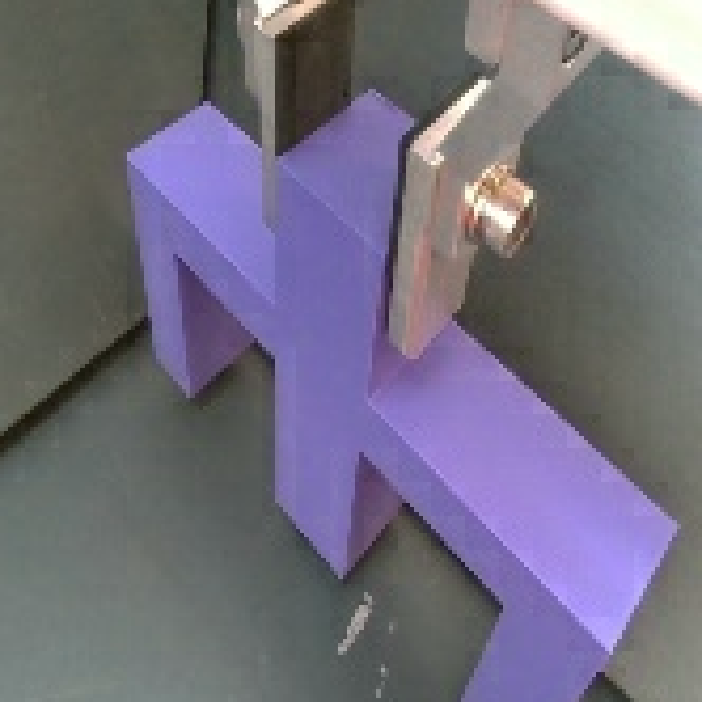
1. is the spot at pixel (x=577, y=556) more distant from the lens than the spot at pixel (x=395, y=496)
no
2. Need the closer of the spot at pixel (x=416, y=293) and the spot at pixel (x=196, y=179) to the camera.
the spot at pixel (x=416, y=293)
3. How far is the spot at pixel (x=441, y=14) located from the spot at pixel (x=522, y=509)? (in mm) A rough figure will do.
around 136 mm
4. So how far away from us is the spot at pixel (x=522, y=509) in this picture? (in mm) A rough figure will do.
around 151 mm
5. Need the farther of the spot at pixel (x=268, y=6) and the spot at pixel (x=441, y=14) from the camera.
the spot at pixel (x=441, y=14)
